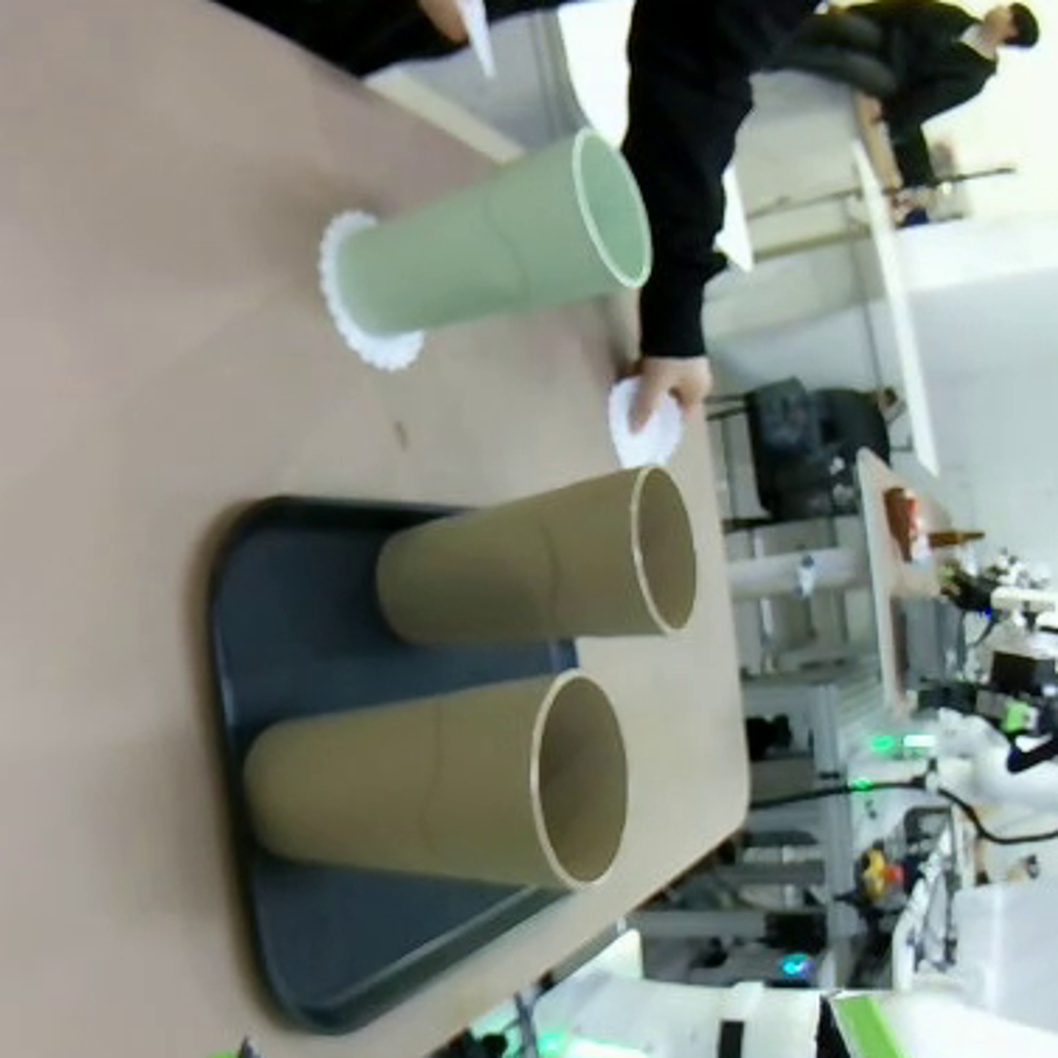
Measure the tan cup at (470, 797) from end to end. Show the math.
True size ≈ 16.7 cm
Edge pixels: (256, 835), (626, 770)
Apparent size = √((626 − 256)² + (835 − 770)²) = 376 px
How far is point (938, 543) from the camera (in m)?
2.404
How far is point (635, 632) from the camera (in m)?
0.486
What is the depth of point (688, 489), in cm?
100.2
